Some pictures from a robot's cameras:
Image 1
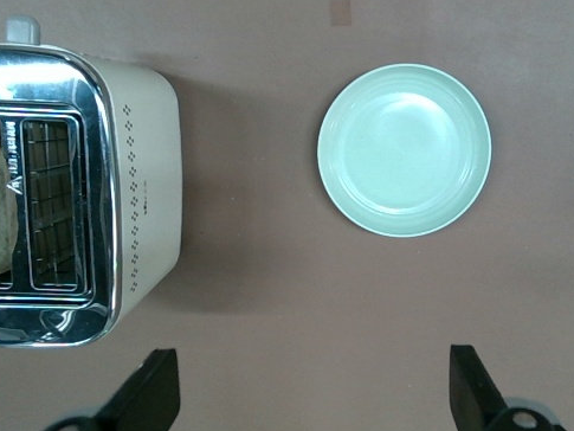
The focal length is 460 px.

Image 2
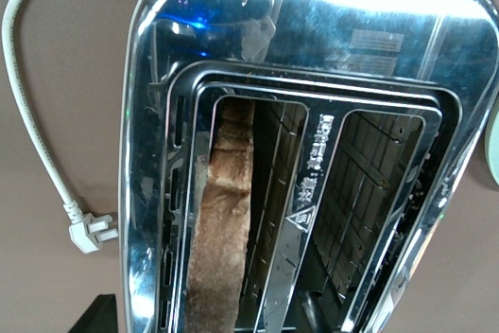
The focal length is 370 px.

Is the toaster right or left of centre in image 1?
left
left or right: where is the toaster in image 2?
right
